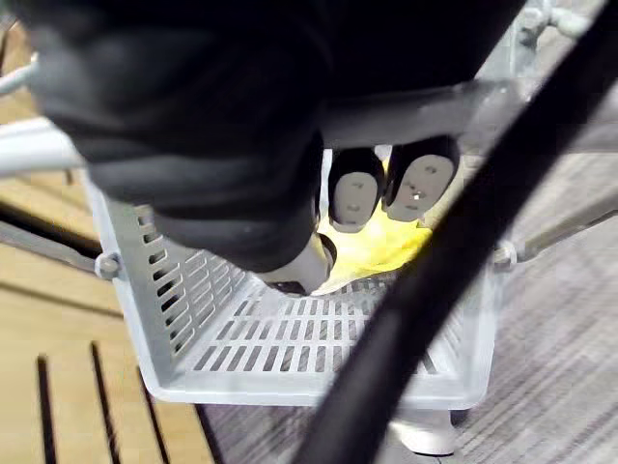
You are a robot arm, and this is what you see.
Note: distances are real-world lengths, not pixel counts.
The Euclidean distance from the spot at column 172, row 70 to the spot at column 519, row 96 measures eighty millimetres.
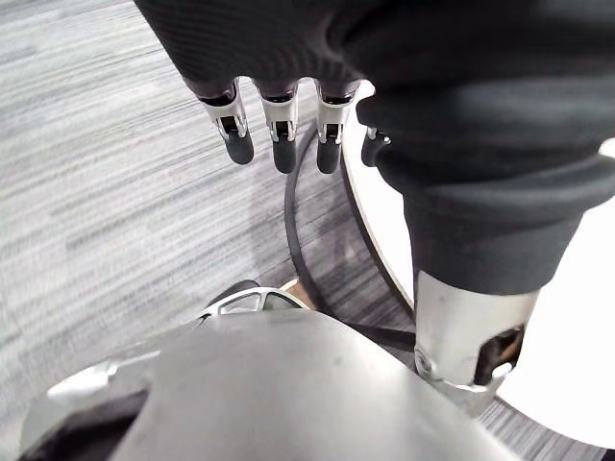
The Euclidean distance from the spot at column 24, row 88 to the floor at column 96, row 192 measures two hundred forty-nine millimetres.
